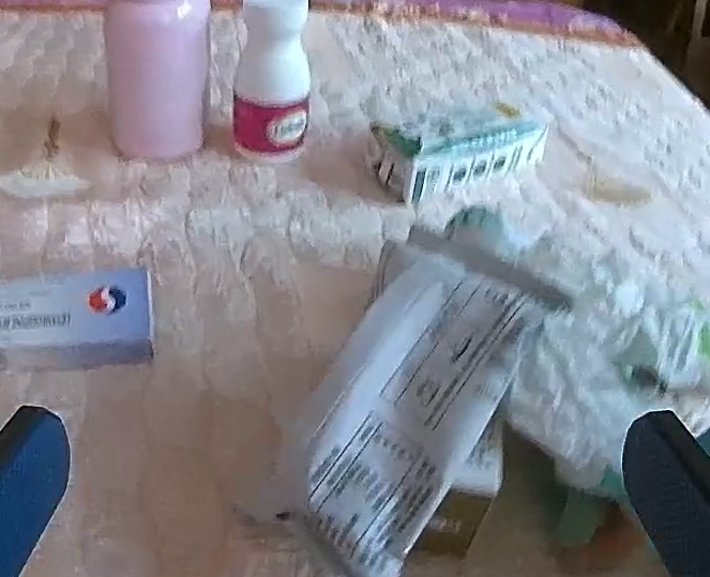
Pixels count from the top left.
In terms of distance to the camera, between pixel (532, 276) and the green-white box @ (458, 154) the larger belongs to the green-white box @ (458, 154).
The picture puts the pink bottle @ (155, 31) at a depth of 35.0 cm.
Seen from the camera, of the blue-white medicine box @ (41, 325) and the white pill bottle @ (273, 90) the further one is the white pill bottle.
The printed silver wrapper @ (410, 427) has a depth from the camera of 20.8 cm.
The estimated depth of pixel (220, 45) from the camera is 56.1 cm.
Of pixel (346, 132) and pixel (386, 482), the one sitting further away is pixel (346, 132).
